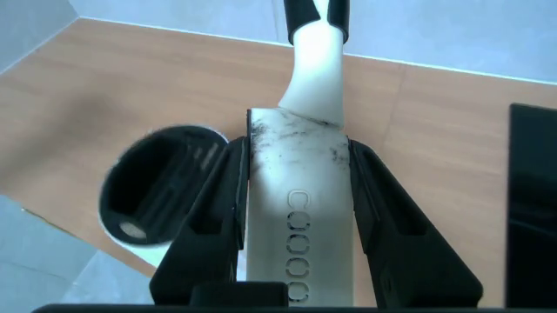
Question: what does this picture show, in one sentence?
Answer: a black gripper holds a silvery-grey and white object above a light brown wooden surface with a round, dark container off to the left.

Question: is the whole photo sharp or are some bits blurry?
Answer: a bit soft, with some blurry parts

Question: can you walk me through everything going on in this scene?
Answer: a black gripper is holding a silvery-grey object with a row of raised or engraved ovals down its front, and a white and black part sticks out past it. below is a light brown wooden surface with a round, dark container on the left and a flat black rectangular thing on the right. pale grey flooring or tiles show around the edges of the wood.

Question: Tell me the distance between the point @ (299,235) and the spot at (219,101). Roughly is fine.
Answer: 588 mm

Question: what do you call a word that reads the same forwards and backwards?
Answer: it's called a palindrome, like 'level'.

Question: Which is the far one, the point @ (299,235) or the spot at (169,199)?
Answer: The spot at (169,199)

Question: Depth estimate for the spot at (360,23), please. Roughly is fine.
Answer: 572 mm

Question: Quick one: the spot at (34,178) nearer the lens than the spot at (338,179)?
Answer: No

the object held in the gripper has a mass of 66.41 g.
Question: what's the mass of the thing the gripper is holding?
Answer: 66.41 g

